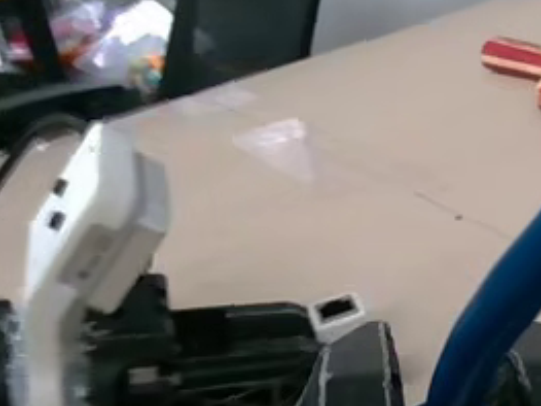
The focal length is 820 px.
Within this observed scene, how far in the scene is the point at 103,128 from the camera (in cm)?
24.9

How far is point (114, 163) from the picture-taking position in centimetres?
23.7

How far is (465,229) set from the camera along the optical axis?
39.5 centimetres

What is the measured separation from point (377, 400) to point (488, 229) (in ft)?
1.08

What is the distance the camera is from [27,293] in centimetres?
24.8

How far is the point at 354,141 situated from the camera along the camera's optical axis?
544mm

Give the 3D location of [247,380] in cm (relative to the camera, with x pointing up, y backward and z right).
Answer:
(-6.1, -28.0, -0.7)

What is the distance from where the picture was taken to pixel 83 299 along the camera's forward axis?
9.71 inches

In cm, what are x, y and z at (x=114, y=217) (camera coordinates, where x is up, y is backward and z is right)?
(-0.4, -23.0, -4.3)

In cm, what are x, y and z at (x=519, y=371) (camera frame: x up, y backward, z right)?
(-1.6, -7.5, 2.4)

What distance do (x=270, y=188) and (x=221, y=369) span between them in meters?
0.23

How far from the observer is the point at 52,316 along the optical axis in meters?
0.25

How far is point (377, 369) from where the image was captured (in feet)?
0.26

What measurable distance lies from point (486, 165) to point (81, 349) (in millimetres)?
285

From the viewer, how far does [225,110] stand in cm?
66.8
